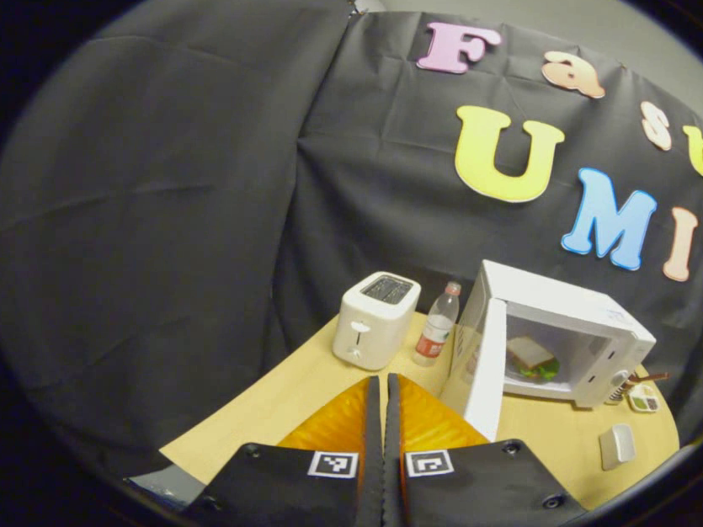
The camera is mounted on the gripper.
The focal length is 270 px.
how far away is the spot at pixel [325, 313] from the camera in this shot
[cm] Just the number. 100.3
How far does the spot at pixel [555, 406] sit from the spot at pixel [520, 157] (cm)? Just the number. 81.5
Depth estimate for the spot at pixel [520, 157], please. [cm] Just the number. 64.8
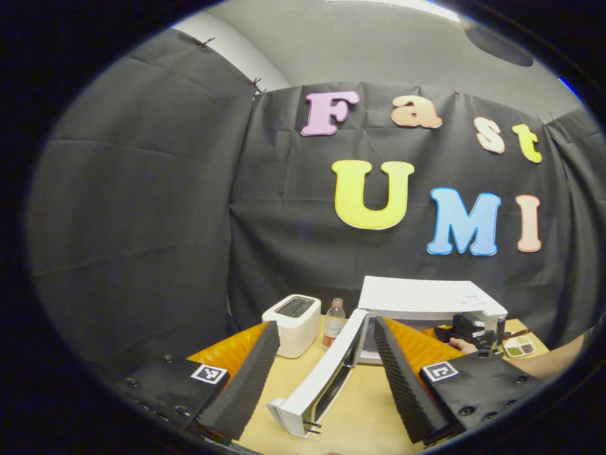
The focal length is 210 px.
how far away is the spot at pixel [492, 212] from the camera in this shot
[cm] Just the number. 59.0
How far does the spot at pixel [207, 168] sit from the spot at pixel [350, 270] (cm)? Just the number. 78.8
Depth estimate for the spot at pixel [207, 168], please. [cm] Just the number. 77.7
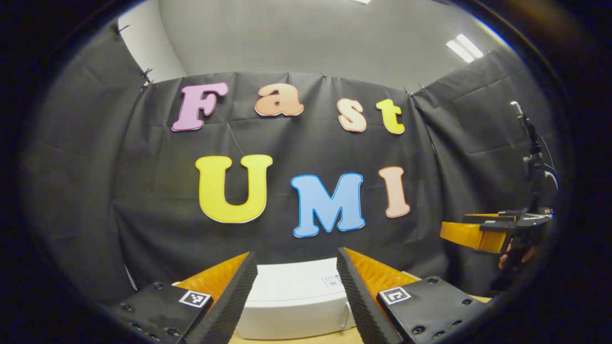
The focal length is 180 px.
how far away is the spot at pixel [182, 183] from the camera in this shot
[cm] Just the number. 64.3
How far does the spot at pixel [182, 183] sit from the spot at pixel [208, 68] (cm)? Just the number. 200.7
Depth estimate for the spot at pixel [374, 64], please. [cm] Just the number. 177.4
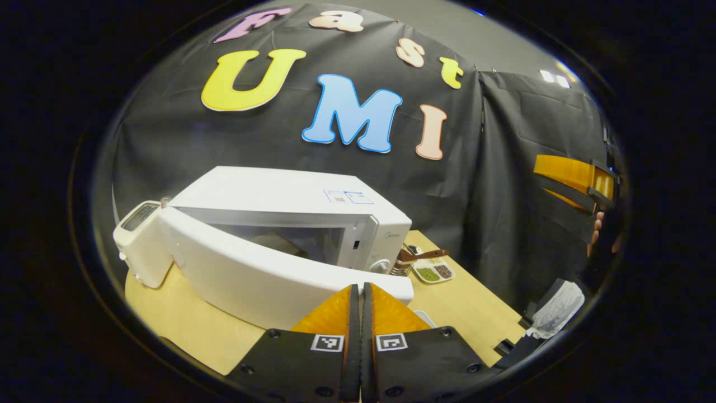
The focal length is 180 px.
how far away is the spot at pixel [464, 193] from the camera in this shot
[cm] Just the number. 88.8
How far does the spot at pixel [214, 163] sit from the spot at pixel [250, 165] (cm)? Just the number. 13.2
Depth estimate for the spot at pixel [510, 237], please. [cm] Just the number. 73.1
